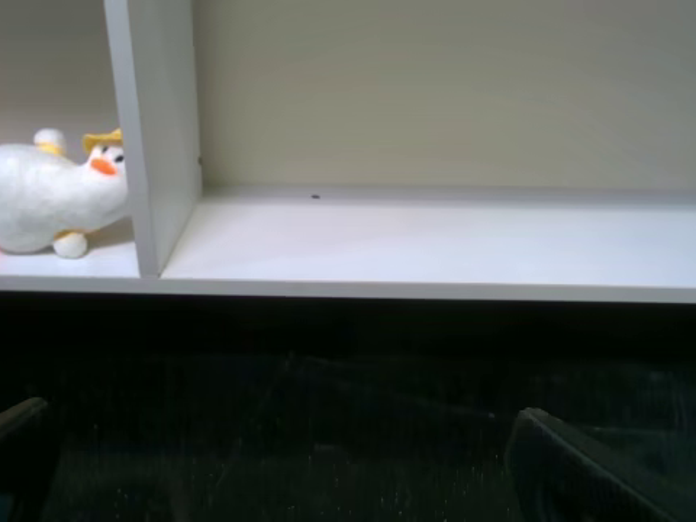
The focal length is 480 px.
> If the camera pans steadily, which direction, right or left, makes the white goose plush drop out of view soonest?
right
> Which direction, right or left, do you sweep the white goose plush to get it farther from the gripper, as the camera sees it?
left
